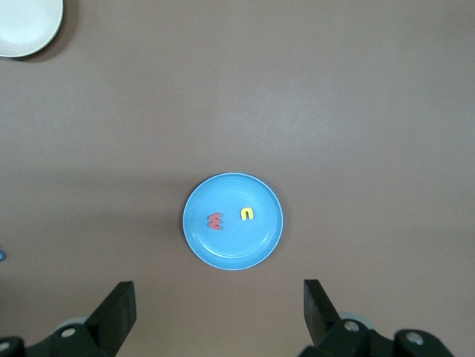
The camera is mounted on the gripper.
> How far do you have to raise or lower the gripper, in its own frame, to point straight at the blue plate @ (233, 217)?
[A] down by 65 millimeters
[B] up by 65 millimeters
A
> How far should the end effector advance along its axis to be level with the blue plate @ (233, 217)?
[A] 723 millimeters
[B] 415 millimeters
B
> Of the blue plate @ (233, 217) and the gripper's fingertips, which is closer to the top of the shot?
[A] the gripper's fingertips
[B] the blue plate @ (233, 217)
B
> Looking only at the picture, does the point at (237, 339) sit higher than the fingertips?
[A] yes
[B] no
B
